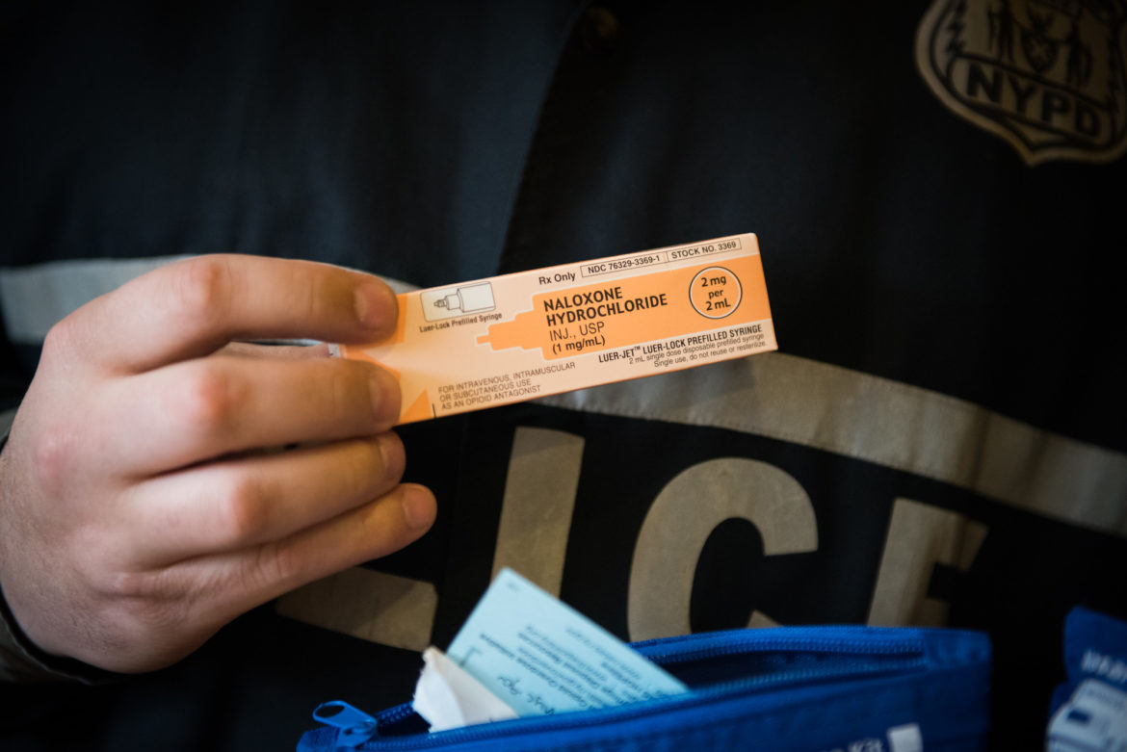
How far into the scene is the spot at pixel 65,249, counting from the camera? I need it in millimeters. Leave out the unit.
228
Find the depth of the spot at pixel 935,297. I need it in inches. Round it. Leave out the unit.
9
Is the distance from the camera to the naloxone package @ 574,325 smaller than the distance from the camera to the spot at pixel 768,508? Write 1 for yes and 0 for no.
1
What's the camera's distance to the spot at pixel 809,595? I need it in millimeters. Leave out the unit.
218
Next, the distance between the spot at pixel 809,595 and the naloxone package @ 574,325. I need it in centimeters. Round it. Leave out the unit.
11
